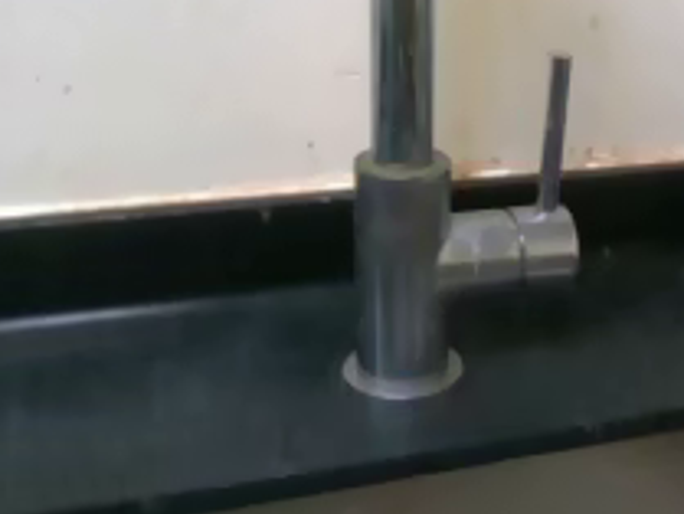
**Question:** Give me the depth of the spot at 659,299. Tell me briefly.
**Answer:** The camera is 0.447 metres from the spot at 659,299.

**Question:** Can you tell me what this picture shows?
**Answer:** It shows a metal faucet with a side lever mounted on a dark counter in front of a pale, slightly stained wall.

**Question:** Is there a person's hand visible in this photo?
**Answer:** No, there isn't.

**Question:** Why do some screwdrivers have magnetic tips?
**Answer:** A magnetic tip holds a steel screw in place so it is less likely to fall while being driven.

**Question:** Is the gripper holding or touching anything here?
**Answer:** No gripper is visible in the picture, and nothing is seen being held or touched.

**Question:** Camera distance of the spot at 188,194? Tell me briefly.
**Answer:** I'd estimate 0.520 metres.

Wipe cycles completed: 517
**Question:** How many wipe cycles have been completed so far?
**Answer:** 517 wipe cycles

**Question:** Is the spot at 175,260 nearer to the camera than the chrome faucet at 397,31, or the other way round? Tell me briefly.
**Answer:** That would be the chrome faucet at 397,31.

